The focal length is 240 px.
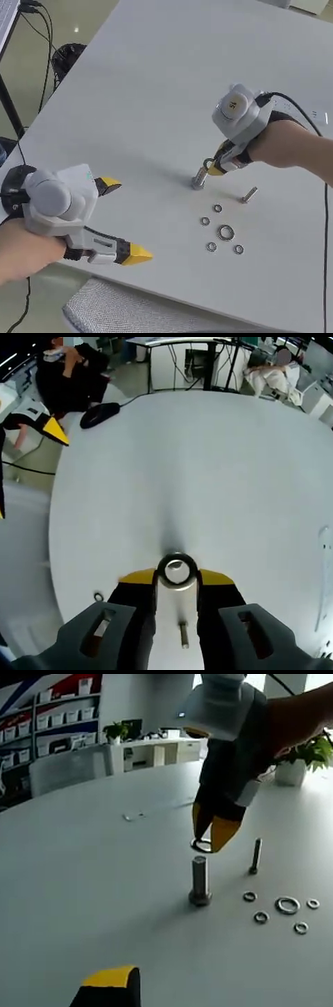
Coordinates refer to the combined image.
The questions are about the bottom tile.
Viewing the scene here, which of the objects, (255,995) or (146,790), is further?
(146,790)

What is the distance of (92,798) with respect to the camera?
80.4 centimetres

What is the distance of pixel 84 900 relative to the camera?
0.338m

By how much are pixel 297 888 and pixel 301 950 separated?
0.405ft

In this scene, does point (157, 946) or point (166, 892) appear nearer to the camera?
point (157, 946)

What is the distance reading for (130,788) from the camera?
2.880 feet

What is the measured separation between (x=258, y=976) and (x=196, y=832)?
187 millimetres

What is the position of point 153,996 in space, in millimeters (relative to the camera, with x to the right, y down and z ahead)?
(-25, 149, 198)

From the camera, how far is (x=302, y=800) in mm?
708

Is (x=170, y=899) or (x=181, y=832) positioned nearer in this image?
(x=170, y=899)

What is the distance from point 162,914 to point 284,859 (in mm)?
245

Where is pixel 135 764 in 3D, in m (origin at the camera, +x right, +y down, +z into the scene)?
(-0.571, -1.213, 3.725)

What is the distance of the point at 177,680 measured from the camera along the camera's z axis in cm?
395.9

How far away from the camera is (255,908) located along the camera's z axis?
0.947ft

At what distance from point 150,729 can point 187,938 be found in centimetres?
540.3

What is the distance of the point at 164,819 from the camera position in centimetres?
58.0

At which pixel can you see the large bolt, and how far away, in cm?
(200,881), 29.1 cm

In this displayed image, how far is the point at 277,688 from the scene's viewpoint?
2406mm
